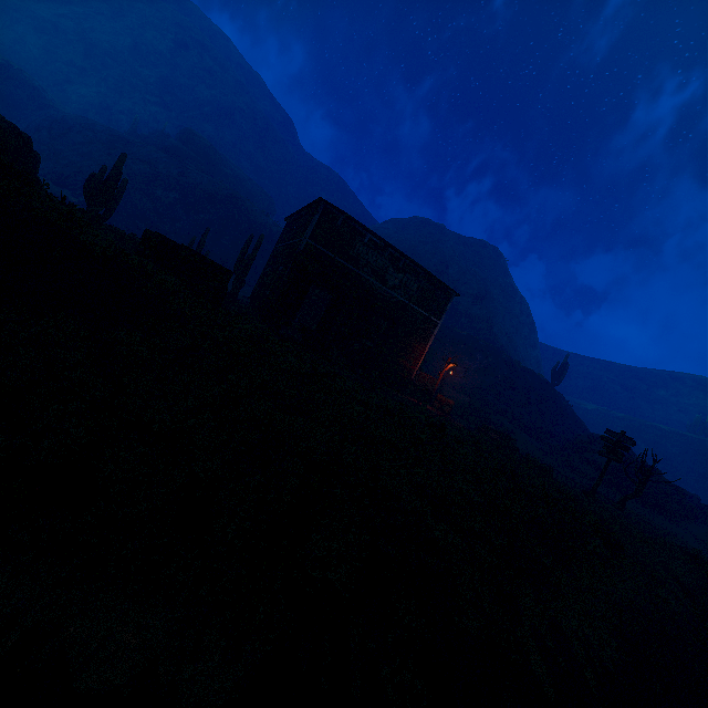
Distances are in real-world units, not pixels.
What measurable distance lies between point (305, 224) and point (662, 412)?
90.1 metres

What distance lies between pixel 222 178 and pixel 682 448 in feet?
261

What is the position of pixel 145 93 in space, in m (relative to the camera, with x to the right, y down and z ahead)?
(-41.57, -51.93, 70.56)

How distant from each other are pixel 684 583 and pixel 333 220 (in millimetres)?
20025

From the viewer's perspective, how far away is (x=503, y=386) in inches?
1409

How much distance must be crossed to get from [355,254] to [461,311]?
34339 millimetres

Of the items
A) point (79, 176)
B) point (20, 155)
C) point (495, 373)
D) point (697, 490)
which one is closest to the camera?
point (20, 155)

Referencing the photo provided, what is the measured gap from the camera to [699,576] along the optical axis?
41.3ft

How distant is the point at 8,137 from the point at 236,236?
3150 cm

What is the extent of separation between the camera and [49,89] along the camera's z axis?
60.6 metres

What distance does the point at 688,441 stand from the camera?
173 feet

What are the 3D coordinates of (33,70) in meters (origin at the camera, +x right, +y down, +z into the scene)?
(-55.95, -49.57, 61.84)

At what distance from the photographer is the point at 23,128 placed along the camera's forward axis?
4522cm

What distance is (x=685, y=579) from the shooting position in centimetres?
1171

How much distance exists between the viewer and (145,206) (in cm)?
4022

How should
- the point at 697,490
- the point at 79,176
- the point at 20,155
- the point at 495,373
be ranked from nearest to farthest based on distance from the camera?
the point at 20,155 → the point at 495,373 → the point at 79,176 → the point at 697,490

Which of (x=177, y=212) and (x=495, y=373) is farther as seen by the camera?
(x=177, y=212)

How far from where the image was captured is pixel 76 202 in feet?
118

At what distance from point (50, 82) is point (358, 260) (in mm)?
80990

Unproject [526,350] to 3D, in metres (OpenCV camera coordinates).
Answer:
(27.71, -0.62, 57.03)

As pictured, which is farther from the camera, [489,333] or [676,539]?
[489,333]

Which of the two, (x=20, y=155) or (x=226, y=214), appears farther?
(x=226, y=214)

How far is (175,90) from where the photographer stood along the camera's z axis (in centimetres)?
7738
